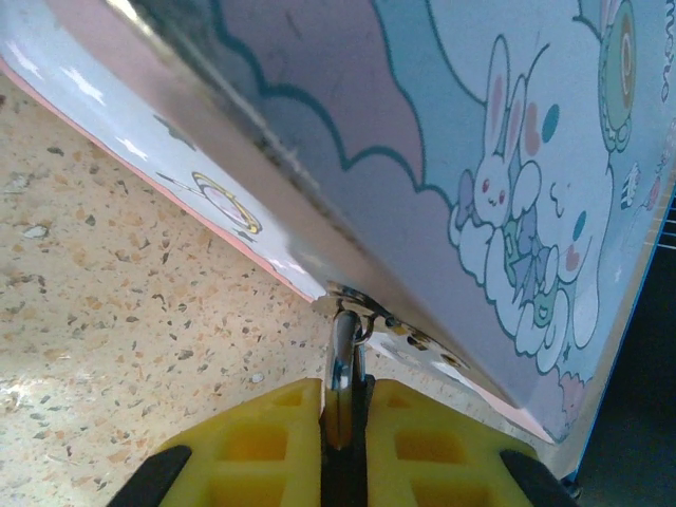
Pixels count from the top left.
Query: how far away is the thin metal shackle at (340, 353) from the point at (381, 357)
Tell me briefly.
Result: I get 4.8 inches.
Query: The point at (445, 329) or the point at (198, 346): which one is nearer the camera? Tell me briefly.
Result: That would be the point at (445, 329).
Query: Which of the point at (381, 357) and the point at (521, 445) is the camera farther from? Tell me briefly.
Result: It's the point at (381, 357).
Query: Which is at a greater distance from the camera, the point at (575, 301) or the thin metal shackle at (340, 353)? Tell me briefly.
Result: The point at (575, 301) is further.
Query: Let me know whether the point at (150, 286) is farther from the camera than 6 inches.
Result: No
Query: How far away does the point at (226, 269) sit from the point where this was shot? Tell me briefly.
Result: Its depth is about 5.0 inches.
